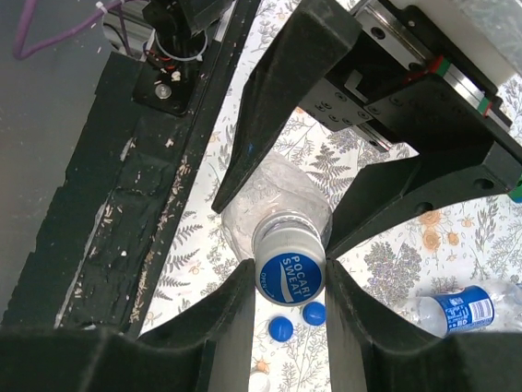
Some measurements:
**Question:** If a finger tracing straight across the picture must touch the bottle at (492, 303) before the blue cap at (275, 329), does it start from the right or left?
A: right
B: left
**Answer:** A

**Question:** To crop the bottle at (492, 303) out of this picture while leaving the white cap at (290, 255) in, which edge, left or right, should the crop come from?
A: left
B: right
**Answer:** B

